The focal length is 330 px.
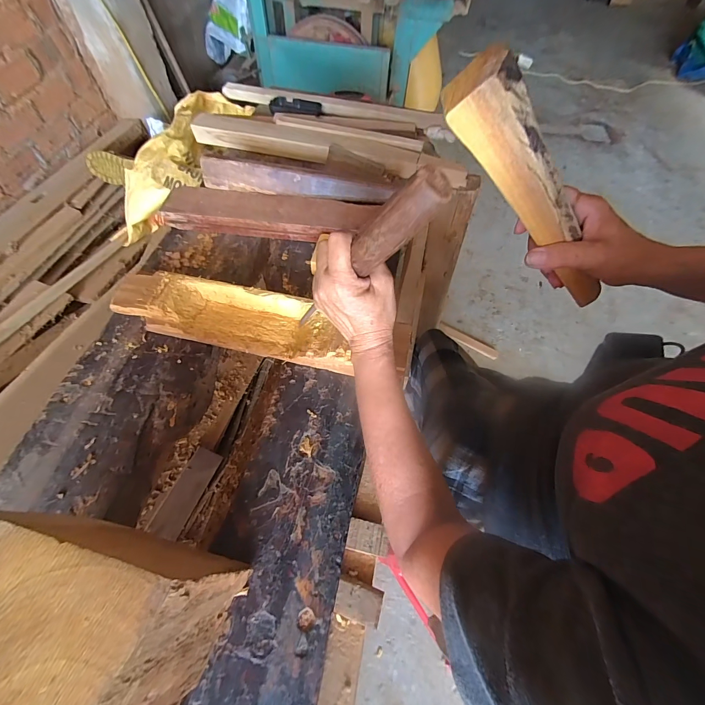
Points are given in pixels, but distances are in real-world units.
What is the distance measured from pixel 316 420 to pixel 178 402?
0.587 ft

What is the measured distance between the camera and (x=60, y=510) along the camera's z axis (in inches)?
13.91

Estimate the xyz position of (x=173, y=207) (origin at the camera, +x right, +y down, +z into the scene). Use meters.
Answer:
(-0.295, -0.240, 0.545)

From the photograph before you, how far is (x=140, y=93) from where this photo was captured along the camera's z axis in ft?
4.39

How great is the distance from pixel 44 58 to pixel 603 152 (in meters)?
2.79

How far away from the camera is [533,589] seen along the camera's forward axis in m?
0.17

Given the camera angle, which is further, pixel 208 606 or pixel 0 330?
pixel 0 330

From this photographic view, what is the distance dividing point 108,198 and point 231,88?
2.666 feet

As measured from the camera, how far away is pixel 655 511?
0.512 ft

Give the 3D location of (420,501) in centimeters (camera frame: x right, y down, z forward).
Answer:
(6.0, 13.1, 29.0)

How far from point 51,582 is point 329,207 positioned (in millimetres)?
547

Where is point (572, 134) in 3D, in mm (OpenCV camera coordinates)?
(1439, -1429, 2162)

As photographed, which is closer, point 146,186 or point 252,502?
point 252,502

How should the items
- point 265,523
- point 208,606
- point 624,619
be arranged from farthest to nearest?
point 265,523, point 208,606, point 624,619

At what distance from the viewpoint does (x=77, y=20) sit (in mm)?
1191

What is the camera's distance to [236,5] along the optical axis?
193.5cm

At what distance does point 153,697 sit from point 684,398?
15.45 inches

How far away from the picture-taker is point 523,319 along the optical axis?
1348 mm

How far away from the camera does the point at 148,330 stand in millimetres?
460

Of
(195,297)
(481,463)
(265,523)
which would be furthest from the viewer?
(195,297)

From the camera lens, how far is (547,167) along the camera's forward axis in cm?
25.3

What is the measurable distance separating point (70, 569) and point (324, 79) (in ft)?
6.59

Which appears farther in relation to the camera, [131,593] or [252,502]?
[252,502]
